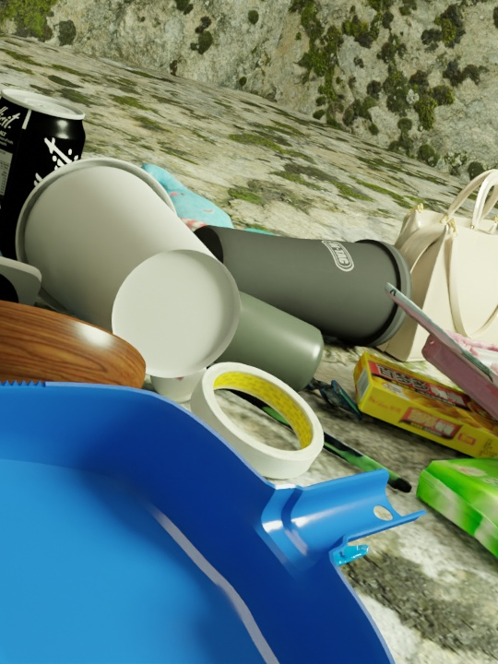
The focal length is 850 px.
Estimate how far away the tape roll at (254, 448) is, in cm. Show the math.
Edges: (207, 368), (311, 465)
True span across the line of sight ~ 9.6 cm
Span in pixels = sqrt((311 - 207)**2 + (465 - 368)**2) = 142 px
Distance from the camera = focal length * true span / span in pixels = 850 * 9.6 / 142 = 57.5 cm
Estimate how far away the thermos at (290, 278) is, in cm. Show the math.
Edges: (208, 247), (409, 267)
True span across the line of sight ~ 18.5 cm
Span in pixels = sqrt((409 - 208)**2 + (267 - 247)**2) = 202 px
Distance from the camera = focal length * true span / span in pixels = 850 * 18.5 / 202 = 77.8 cm
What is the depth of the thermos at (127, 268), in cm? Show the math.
Edges: (51, 173), (205, 368)
True span across the line of sight ~ 17.7 cm
Span in pixels = sqrt((205 - 51)**2 + (368 - 173)**2) = 248 px
Distance from the camera = focal length * true span / span in pixels = 850 * 17.7 / 248 = 60.7 cm
